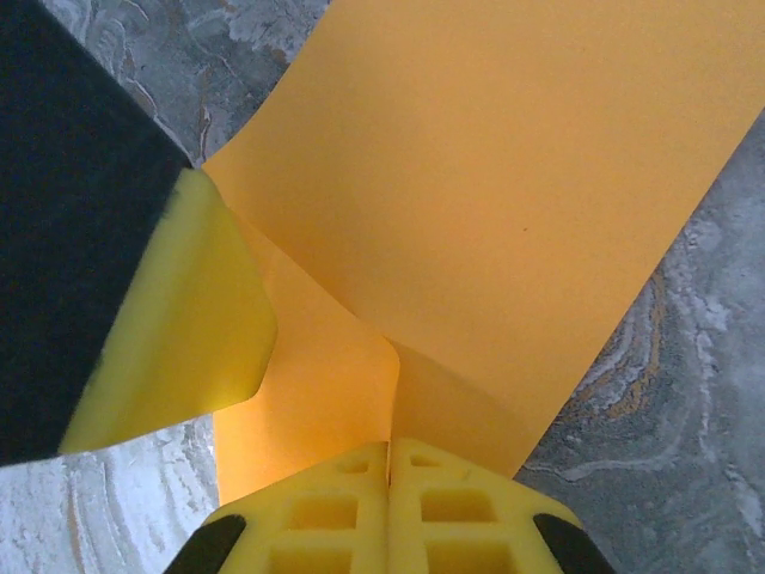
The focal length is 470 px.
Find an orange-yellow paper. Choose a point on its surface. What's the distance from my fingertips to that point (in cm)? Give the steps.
Where the fingertips would meet: at (389, 464), depth: about 9.3 cm
Orange-yellow paper: at (482, 170), depth: about 10.2 cm
Forward = object depth - fingertip depth = 10.2 - 9.3 = 0.9 cm
Right of the fingertips: about 2.0 cm
Down from the fingertips: about -6.1 cm
Straight-line distance = sqrt(forward^2 + right^2 + down^2) = sqrt(0.9^2 + 2.0^2 + (-6.1)^2) = 6.5 cm
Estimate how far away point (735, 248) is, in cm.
8.7
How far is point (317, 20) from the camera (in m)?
0.12
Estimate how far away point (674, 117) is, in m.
0.09
